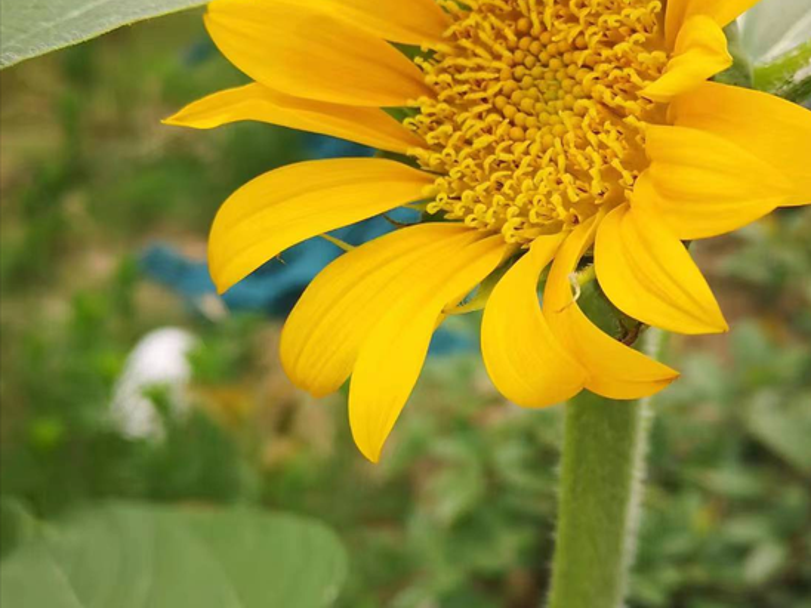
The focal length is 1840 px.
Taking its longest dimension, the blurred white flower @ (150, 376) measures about 0.040 m.
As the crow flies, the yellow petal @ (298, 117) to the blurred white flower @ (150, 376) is 0.318 m.
